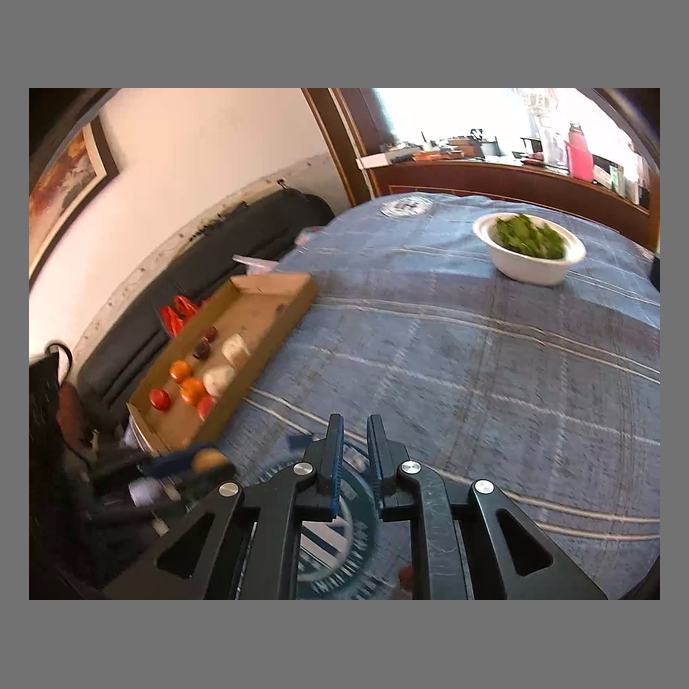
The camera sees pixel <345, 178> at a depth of 113 centimeters.
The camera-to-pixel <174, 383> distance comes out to 31 centimeters.
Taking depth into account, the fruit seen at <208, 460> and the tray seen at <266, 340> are 16 centimeters apart.
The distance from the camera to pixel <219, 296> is 39 centimeters.
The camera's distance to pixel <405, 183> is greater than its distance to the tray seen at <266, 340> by 56 centimeters.
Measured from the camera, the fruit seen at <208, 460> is 13 centimeters away.
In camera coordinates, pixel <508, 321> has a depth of 20 centimeters.
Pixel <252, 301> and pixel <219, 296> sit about 8 centimeters from each other.
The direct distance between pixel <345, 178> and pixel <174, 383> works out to 138 centimeters.
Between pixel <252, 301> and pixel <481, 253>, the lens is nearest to pixel <481, 253>.
